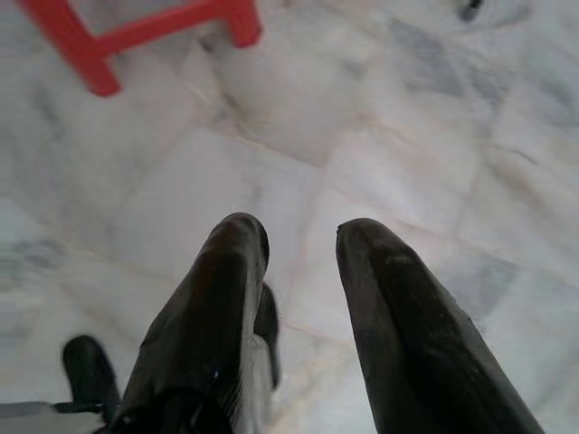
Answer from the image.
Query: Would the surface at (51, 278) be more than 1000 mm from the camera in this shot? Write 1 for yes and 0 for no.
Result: 0
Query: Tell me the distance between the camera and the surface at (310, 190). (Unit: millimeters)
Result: Measured from the camera, the surface at (310, 190) is 676 mm away.
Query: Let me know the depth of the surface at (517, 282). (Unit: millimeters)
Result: By my estimate, the surface at (517, 282) is 688 mm from the camera.
